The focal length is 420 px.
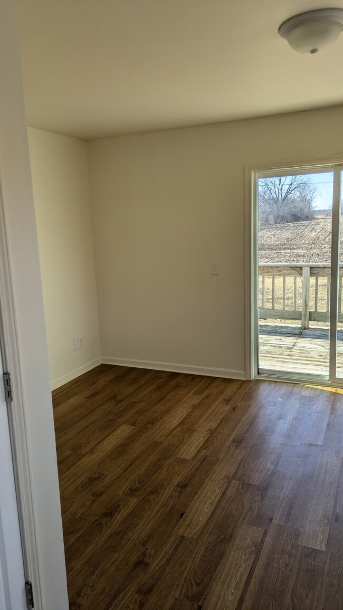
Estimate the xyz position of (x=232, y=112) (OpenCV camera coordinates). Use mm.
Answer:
(531, -1661, 3635)

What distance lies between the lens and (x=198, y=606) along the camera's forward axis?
1731 millimetres

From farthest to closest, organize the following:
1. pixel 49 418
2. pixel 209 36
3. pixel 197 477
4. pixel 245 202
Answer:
pixel 245 202
pixel 197 477
pixel 209 36
pixel 49 418

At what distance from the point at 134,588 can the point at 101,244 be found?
11.8 ft

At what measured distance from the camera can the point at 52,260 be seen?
4.18 metres

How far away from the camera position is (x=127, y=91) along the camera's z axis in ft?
9.56

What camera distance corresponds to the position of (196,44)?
7.23ft

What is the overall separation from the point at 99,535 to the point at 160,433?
44.7 inches

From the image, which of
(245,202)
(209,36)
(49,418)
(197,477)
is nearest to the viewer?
(49,418)

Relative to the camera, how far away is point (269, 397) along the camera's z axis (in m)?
3.85

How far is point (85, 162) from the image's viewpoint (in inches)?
182

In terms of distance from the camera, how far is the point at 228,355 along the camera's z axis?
4.37 metres

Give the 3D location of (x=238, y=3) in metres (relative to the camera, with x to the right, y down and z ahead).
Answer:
(0.29, -1.30, 1.81)

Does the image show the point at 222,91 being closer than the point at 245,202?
Yes

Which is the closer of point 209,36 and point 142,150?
point 209,36

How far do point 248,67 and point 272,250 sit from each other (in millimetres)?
1886

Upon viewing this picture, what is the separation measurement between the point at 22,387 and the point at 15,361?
97mm

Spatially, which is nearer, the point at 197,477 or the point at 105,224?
the point at 197,477

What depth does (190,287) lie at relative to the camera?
14.5 feet

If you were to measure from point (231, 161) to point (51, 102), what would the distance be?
5.68ft

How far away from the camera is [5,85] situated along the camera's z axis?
133 centimetres

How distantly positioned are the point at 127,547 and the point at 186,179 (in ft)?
10.8

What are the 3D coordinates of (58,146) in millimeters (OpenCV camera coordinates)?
(-1123, -1581, 4195)
